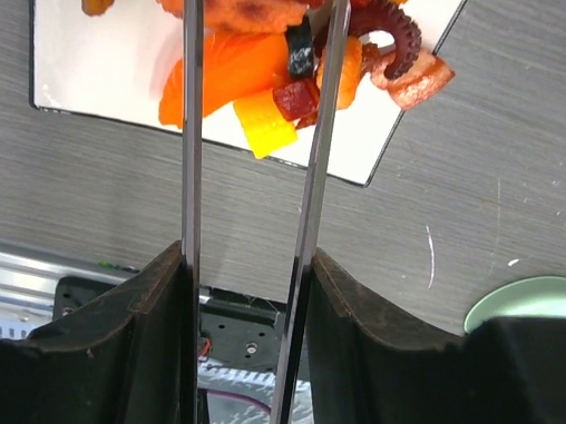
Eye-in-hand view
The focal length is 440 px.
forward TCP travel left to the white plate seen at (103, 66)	125 mm.
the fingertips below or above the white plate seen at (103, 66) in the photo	Below.
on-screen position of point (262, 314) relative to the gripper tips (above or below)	Below.
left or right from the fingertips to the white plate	Left.
